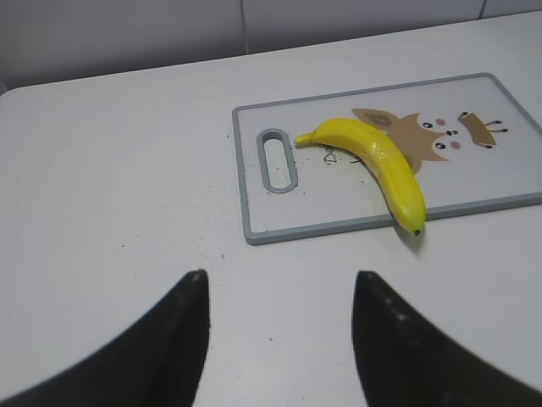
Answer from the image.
Which is the more faraway one, the cutting board near (339,224) or the slotted handle near (278,159)? The slotted handle
